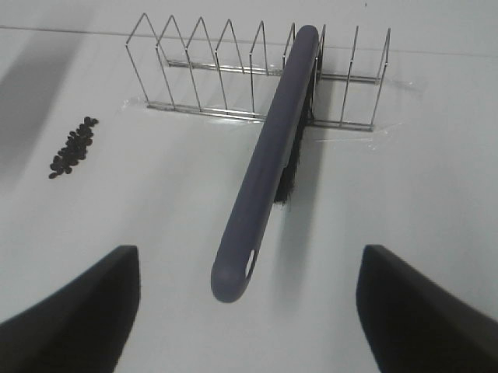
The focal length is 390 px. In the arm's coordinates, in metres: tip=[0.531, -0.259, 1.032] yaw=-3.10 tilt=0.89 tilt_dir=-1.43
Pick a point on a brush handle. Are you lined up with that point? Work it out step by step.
Brush handle: pixel (246, 225)
Spot straight below the gripper: (279, 356)
Error right in the image ≈ -0.017 m
Error up in the image ≈ 0.078 m
Image right, in the arm's axes = (cos(yaw), sin(yaw)) = (cos(-3.10), sin(-3.10)) = (-0.999, -0.042)
Image up, in the arm's axes = (-sin(yaw), cos(yaw)) = (0.042, -0.999)
Move = error right × image right + error up × image up = -0.017 × (-0.999, -0.042) + 0.078 × (0.042, -0.999) = (0.020, -0.077) m
Target = tip + move = (0.531, -0.259) + (0.020, -0.077) = (0.551, -0.336) m
Length of the move = √(0.020² + (-0.077)²) = 0.080 m
Lined up (within 0.02 m)? 0.080 ≥ 0.02, so no
